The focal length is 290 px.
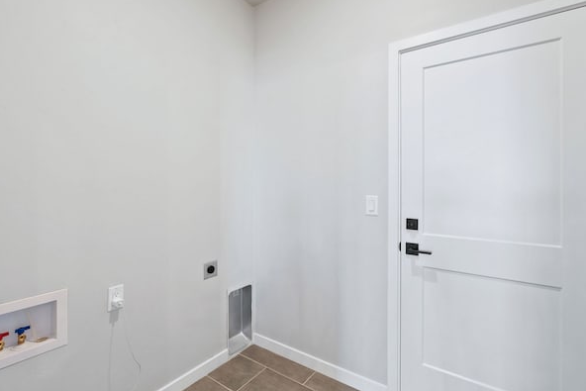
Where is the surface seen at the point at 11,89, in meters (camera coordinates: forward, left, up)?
(1.16, 1.14, 0.43)

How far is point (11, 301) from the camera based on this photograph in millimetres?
1176

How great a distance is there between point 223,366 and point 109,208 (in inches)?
53.8

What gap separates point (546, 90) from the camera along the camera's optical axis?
1312 mm

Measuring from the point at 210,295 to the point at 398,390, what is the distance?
1.31 metres

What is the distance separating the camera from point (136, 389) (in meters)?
1.61

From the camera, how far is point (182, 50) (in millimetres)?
1800

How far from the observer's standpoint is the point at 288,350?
2.18 meters

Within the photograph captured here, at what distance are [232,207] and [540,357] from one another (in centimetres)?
192

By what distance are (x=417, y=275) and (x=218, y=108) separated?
5.52ft

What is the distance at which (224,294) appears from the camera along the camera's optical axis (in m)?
2.13

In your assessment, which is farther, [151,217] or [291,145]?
[291,145]

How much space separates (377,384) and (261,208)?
4.63ft

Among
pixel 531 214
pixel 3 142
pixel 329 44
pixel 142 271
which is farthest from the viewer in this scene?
pixel 329 44

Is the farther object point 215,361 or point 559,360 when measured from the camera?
point 215,361

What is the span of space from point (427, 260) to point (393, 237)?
0.70 ft

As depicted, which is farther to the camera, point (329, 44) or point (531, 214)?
point (329, 44)

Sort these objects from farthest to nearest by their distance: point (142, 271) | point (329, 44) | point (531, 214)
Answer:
point (329, 44) → point (142, 271) → point (531, 214)

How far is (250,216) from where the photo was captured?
2362 millimetres

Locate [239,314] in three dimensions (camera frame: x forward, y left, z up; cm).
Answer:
(229, 43, -93)

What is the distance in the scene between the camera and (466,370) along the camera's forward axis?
1.53 meters

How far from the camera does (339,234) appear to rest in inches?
76.3

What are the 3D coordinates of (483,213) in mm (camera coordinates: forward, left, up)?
(1467, -960, -89)
